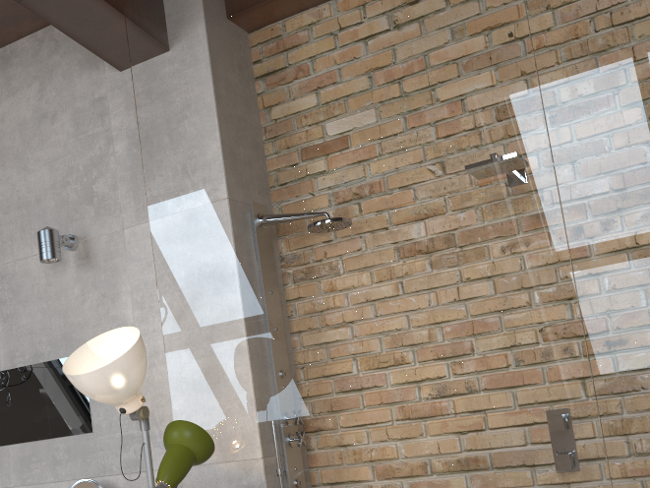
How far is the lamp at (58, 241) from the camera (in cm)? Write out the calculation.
Edges: (38, 243), (78, 243)
Real size ≈ 19.1 cm
Size in the image = 78 - 38 = 40 px
Focal length ≈ 870 px
Depth = focal length · real size / size in the image = 870 · 19.1 / 40 = 415.4 cm
